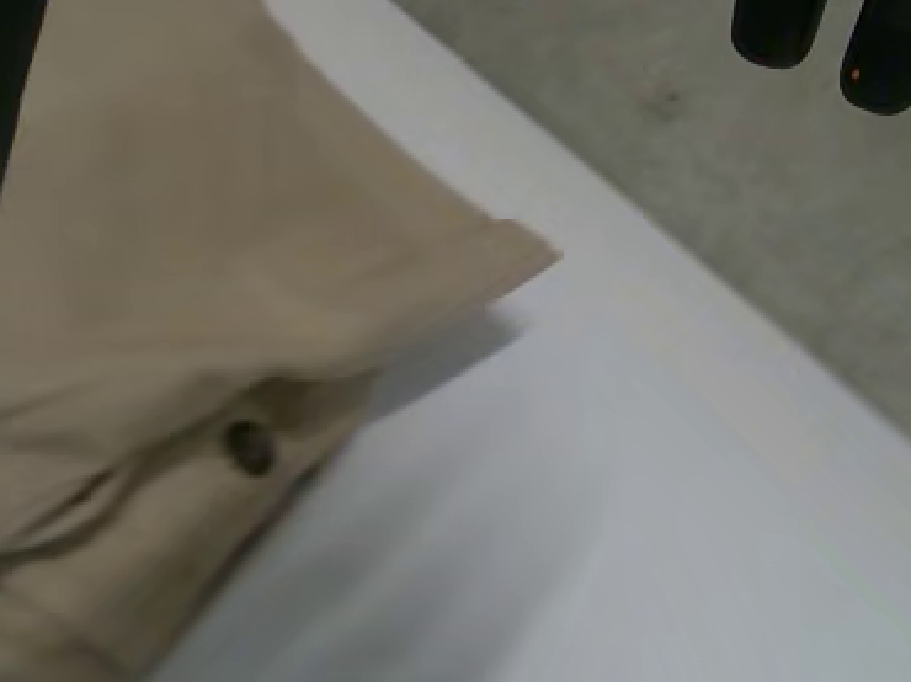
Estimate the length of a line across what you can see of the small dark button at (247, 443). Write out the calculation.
Real size: about 2.0 cm
Edges: (237, 421), (263, 474)
Size in pixels = sqrt((263 - 237)^2 + (474 - 421)^2) = 59 px
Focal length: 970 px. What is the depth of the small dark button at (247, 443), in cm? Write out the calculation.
Depth = focal length * real size / size in pixels = 970 * 2.0 / 59 = 32.9 cm
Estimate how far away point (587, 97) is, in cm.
71.5
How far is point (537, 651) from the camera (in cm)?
33.6
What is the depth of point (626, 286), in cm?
60.0
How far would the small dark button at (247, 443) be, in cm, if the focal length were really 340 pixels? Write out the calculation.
Depth = focal length * real size / size in pixels = 340 * 2.0 / 59 = 11.5 cm
